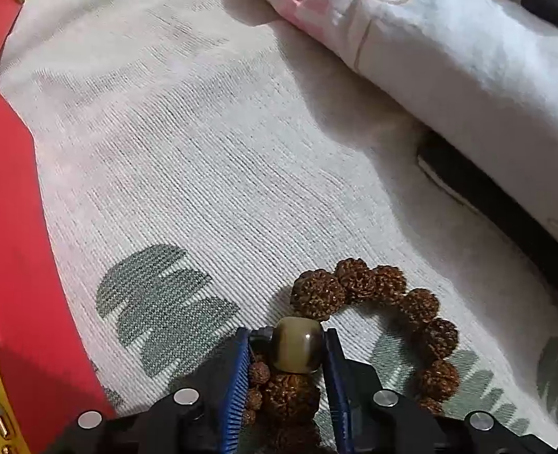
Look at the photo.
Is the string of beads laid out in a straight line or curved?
Curved
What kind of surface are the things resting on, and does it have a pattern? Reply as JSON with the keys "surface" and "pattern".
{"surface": "fabric", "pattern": "leaves"}
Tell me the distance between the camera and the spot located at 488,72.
approx. 4.3 inches
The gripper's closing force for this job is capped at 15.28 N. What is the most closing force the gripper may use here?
The gripper may use at most 15.28 N of closing force.
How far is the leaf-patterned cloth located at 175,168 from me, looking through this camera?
approx. 5.7 inches
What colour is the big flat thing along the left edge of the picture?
It is mostly bright red.
